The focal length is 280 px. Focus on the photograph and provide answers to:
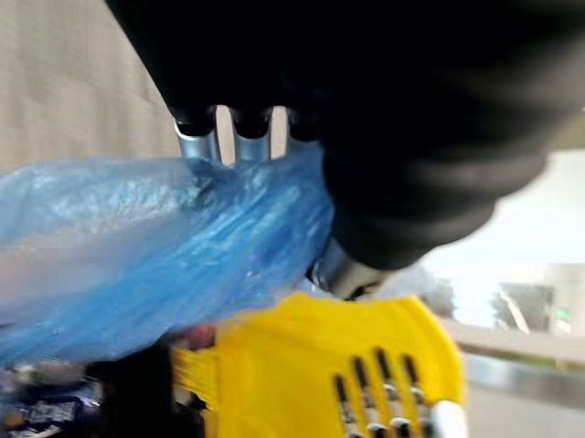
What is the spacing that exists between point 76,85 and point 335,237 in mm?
669

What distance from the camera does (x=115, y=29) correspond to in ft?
1.883

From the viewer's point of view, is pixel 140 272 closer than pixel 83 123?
Yes

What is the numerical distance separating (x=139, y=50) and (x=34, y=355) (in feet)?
0.371

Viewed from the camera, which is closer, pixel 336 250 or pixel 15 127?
pixel 336 250

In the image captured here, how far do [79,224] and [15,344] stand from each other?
49mm

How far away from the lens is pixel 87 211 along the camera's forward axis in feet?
0.339

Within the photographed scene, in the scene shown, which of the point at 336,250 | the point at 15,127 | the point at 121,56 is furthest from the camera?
the point at 121,56

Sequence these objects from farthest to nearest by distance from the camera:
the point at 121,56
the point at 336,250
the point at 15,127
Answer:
the point at 121,56
the point at 15,127
the point at 336,250

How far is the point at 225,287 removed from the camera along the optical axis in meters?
0.111

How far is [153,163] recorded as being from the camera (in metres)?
0.125

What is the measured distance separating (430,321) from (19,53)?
70.5 centimetres

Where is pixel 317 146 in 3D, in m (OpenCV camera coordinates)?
(0.008, -0.035, 0.111)

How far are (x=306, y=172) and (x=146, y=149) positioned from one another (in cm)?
64.9

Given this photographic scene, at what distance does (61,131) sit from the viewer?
1.654 ft

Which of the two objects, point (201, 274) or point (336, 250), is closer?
point (336, 250)

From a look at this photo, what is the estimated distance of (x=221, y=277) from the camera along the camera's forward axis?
109 mm

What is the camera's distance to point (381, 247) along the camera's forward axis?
0.213 ft

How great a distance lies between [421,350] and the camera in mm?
251

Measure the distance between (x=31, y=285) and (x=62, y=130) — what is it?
1.833 feet

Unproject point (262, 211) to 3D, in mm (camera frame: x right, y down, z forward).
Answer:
(-13, -9, 107)

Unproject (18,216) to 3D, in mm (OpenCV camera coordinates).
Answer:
(-96, -7, 98)

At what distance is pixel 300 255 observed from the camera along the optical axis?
0.346 ft
